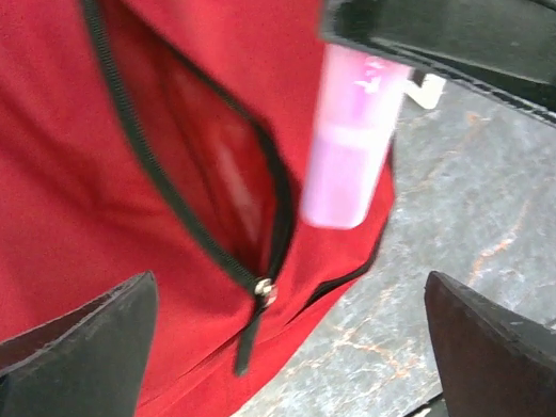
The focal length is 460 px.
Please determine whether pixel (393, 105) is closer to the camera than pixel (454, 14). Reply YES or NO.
NO
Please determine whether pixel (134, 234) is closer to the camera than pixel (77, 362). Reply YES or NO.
NO
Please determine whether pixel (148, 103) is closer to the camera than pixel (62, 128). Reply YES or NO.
NO
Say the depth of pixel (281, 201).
0.263 m
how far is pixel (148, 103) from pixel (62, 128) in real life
0.061 m
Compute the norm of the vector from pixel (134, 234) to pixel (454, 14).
0.171 m
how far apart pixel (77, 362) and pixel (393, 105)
0.103 m
